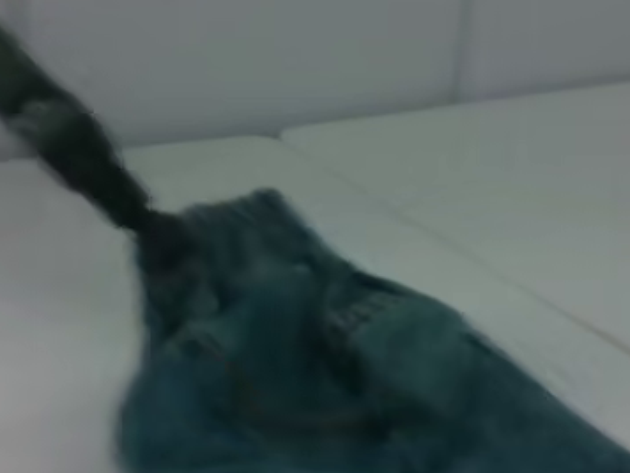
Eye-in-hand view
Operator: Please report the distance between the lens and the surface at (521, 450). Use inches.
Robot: 15.0 inches
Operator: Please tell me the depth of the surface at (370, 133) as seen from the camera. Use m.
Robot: 0.835 metres
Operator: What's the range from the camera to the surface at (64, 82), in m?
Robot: 0.747 metres
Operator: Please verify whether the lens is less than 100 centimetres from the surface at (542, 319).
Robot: Yes
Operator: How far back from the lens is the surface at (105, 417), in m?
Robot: 0.448 metres
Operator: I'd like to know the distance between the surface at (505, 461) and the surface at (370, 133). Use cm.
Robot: 48.2 centimetres
